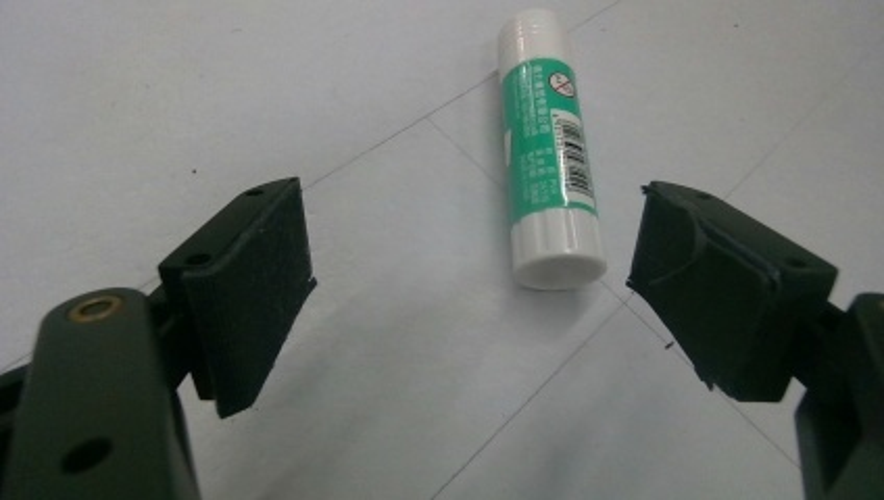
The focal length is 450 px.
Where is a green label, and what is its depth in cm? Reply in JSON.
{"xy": [547, 161], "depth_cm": 12.8}
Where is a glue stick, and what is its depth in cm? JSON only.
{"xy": [553, 211], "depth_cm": 12.1}
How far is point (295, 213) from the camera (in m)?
0.099
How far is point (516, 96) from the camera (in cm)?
14.5
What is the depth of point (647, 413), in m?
0.123
